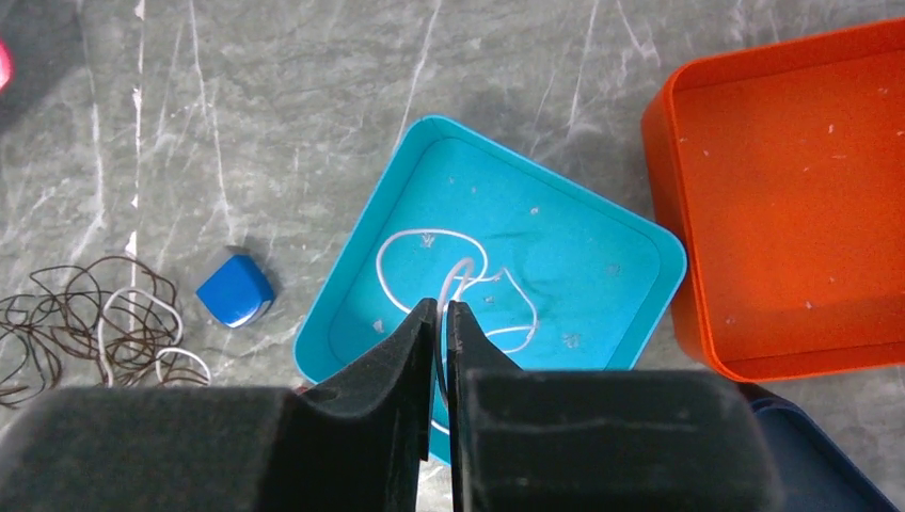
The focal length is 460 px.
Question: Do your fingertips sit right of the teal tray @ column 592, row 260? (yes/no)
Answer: no

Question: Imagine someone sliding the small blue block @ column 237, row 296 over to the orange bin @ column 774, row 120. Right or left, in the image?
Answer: right

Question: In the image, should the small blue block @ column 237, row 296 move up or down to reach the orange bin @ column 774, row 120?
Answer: up

